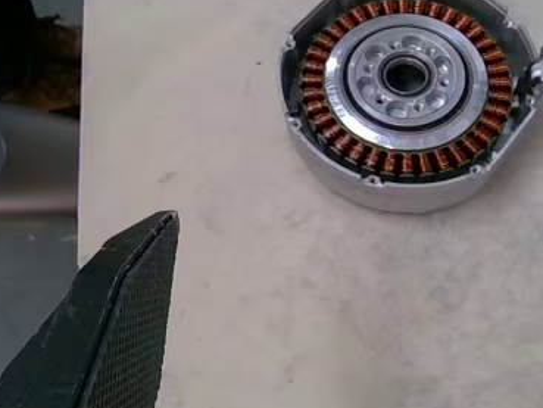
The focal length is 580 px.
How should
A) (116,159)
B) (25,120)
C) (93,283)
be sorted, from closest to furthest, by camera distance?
(93,283) < (116,159) < (25,120)

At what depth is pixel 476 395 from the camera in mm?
185

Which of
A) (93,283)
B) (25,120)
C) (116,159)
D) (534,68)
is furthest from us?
(25,120)

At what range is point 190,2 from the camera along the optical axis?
0.839 ft

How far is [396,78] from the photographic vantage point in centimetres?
20.7

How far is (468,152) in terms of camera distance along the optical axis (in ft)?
0.64

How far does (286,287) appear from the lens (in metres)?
0.20

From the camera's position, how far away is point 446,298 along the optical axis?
0.20 m

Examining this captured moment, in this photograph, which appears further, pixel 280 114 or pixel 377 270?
pixel 280 114

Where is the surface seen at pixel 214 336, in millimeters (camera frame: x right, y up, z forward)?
(-19, -44, 200)

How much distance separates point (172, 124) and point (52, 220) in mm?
260

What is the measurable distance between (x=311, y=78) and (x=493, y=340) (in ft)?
0.35

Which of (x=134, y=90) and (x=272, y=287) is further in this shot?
(x=134, y=90)

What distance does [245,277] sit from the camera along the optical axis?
0.678 feet

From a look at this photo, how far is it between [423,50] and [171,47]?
107 millimetres

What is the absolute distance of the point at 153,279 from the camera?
0.309 feet

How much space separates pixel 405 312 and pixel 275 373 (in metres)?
0.05

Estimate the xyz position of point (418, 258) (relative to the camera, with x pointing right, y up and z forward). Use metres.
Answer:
(0.051, -0.019, 0.202)

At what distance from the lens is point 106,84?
243 millimetres

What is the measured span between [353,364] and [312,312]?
2.1 cm

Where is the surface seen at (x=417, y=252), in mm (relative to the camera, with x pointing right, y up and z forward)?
(51, -17, 203)

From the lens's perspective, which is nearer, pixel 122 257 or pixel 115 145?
pixel 122 257

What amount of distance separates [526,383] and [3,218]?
0.35 metres
